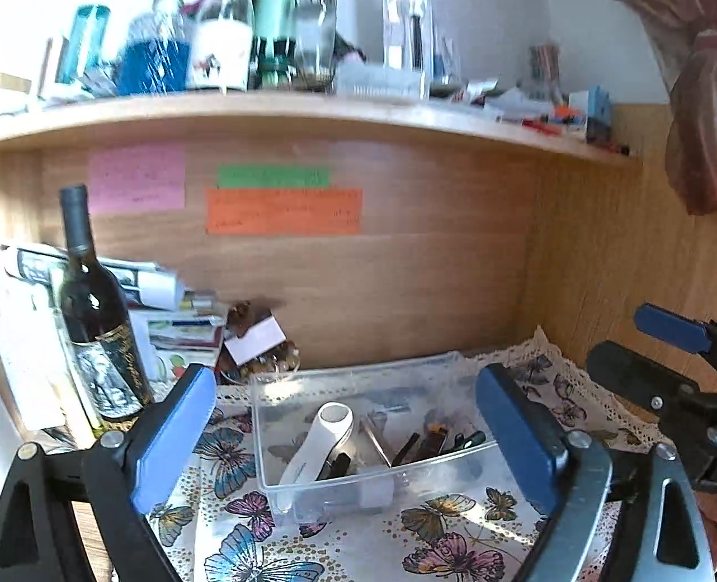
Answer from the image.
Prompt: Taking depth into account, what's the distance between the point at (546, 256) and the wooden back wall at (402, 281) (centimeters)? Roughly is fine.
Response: approx. 25 centimeters

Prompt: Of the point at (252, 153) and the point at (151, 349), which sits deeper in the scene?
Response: the point at (252, 153)

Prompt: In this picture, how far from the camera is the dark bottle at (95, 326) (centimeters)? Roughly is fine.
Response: approx. 23 centimeters

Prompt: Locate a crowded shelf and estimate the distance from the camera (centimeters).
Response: (291, 110), 20 centimeters

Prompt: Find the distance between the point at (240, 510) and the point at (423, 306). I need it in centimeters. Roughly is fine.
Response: approx. 40 centimeters

